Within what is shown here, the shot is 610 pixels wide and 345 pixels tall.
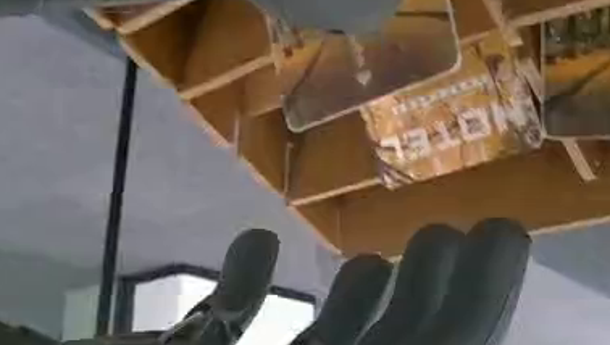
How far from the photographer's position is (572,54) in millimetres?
182

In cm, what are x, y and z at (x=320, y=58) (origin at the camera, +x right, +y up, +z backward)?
(0.5, 3.0, -19.2)

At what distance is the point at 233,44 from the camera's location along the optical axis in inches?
8.38

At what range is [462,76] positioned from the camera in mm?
205

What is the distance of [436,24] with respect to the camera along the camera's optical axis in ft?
0.56

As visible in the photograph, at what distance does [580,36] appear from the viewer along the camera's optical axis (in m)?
0.18

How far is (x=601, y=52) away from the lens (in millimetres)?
179

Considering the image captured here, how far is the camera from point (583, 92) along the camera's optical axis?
0.595 ft

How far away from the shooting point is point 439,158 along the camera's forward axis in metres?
0.22

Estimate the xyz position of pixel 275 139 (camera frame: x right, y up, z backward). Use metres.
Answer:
(-0.010, 0.011, -0.251)

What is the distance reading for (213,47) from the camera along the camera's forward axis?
0.22m
